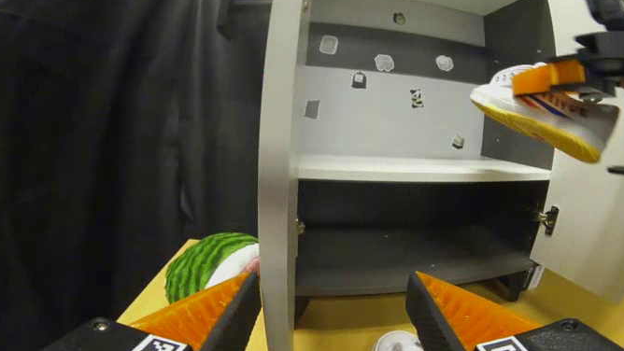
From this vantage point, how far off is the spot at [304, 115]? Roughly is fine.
65 cm

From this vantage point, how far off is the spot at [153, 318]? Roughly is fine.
10 cm

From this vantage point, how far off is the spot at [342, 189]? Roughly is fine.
66 cm

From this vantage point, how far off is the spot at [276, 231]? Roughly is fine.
15 cm

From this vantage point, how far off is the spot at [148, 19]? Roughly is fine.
65 cm

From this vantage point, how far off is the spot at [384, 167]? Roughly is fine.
44 cm

